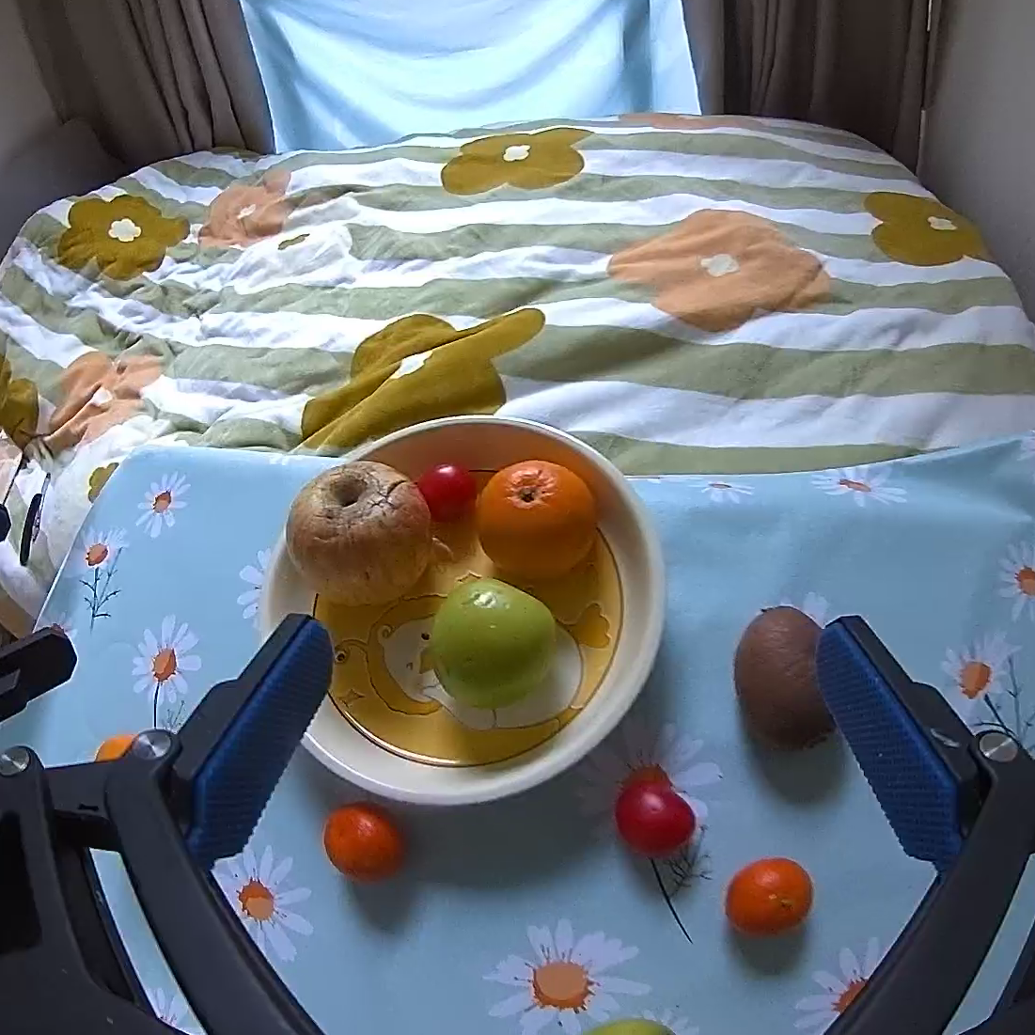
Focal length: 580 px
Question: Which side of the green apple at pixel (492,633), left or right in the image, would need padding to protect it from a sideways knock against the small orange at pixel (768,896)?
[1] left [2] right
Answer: 2

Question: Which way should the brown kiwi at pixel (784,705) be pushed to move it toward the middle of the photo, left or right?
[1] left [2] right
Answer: 1

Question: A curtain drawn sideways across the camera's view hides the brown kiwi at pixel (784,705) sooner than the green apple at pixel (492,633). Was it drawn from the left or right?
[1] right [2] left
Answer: 1

